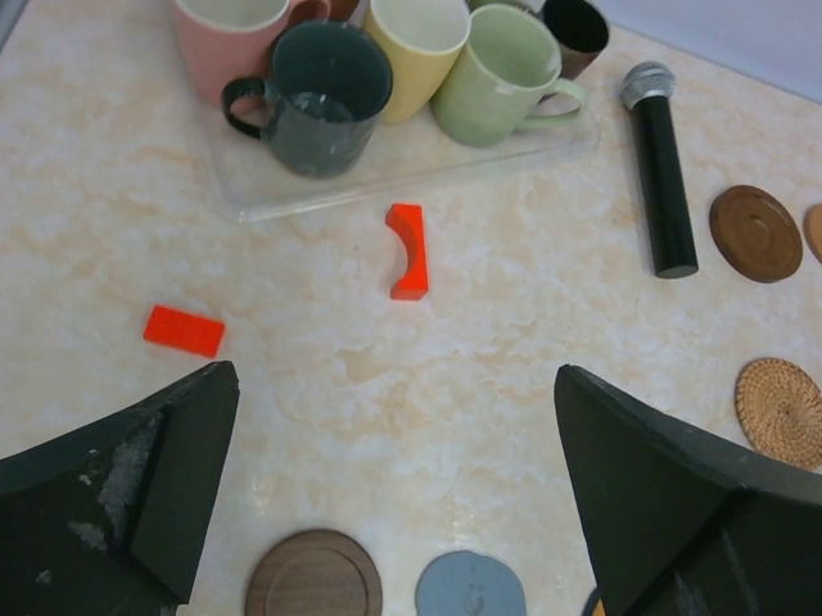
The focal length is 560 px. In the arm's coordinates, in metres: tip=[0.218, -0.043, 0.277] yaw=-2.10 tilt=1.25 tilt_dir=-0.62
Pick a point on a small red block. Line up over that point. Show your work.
Small red block: pixel (180, 330)
Spot straight below the gripper: (291, 468)
Offset right in the picture ≈ -0.085 m
Offset up in the picture ≈ 0.089 m
Picture right, in the arm's axes = (cos(yaw), sin(yaw)) = (cos(-2.10), sin(-2.10)) = (-0.505, -0.863)
Picture up, in the arm's axes = (-sin(yaw), cos(yaw)) = (0.863, -0.505)
Move = offset right × picture right + offset up × picture up = -0.085 × (-0.505, -0.863) + 0.089 × (0.863, -0.505) = (0.120, 0.028) m
Goal = tip + move = (0.218, -0.043) + (0.120, 0.028) = (0.338, -0.015) m
Distance to move = √(0.120² + 0.028²) = 0.123 m
Lined up before the move (within 0.02 m)? 0.123 ≥ 0.02, so no
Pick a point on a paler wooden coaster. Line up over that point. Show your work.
Paler wooden coaster: pixel (316, 574)
Spot straight below the gripper: (291, 468)
Offset right in the picture ≈ 0.020 m
Offset up in the picture ≈ -0.068 m
Picture right, in the arm's axes = (cos(yaw), sin(yaw)) = (cos(-2.10), sin(-2.10)) = (-0.505, -0.863)
Picture up, in the arm's axes = (-sin(yaw), cos(yaw)) = (0.863, -0.505)
Move = offset right × picture right + offset up × picture up = 0.020 × (-0.505, -0.863) + (-0.068) × (0.863, -0.505) = (-0.069, 0.017) m
Goal = tip + move = (0.218, -0.043) + (-0.069, 0.017) = (0.149, -0.026) m
Distance to move = √((-0.069)² + 0.017²) = 0.071 m
Lined up before the move (within 0.02 m)? 0.071 ≥ 0.02, so no
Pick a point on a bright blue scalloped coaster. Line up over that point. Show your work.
Bright blue scalloped coaster: pixel (468, 587)
Spot straight below the gripper: (291, 468)
Offset right in the picture ≈ 0.129 m
Offset up in the picture ≈ -0.078 m
Picture right, in the arm's axes = (cos(yaw), sin(yaw)) = (cos(-2.10), sin(-2.10)) = (-0.505, -0.863)
Picture up, in the arm's axes = (-sin(yaw), cos(yaw)) = (0.863, -0.505)
Move = offset right × picture right + offset up × picture up = 0.129 × (-0.505, -0.863) + (-0.078) × (0.863, -0.505) = (-0.132, -0.072) m
Goal = tip + move = (0.218, -0.043) + (-0.132, -0.072) = (0.086, -0.115) m
Distance to move = √((-0.132)² + (-0.072)²) = 0.150 m
Lined up before the move (within 0.02 m)? 0.150 ≥ 0.02, so no
